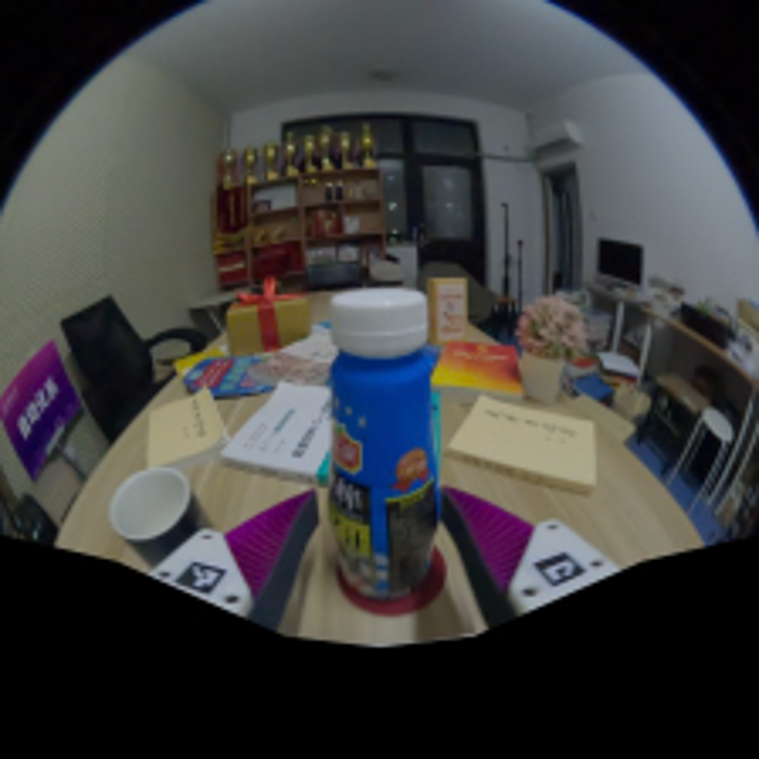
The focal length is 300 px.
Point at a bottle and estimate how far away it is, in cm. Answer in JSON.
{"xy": [384, 442], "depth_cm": 11.8}
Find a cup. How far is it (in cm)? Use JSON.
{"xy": [154, 509], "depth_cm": 17.4}
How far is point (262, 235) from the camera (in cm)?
266.9
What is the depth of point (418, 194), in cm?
285.8
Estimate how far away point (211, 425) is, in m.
0.375
